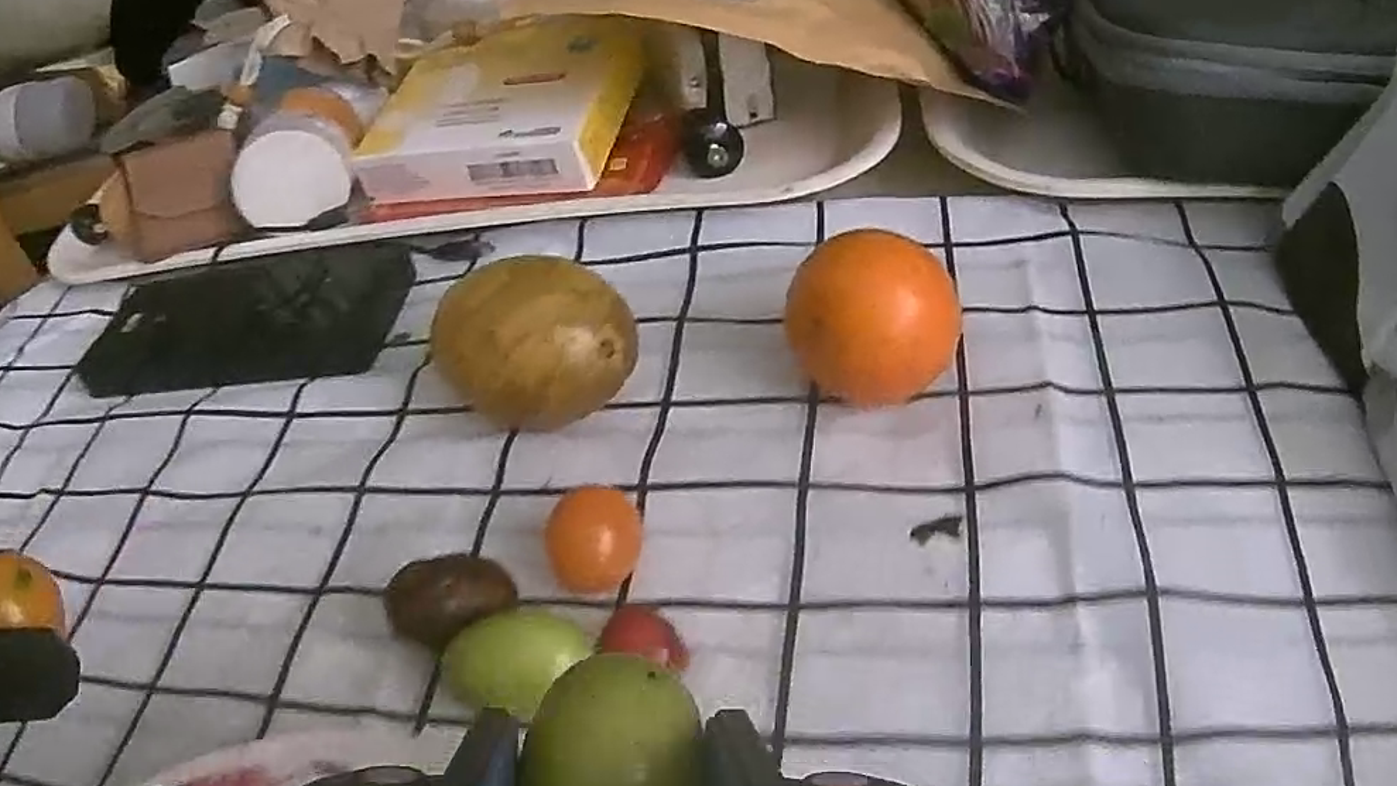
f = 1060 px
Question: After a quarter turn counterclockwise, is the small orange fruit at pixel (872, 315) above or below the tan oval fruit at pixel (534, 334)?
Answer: Above.

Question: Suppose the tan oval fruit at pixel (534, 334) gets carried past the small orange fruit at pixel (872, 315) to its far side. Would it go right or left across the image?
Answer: Right.

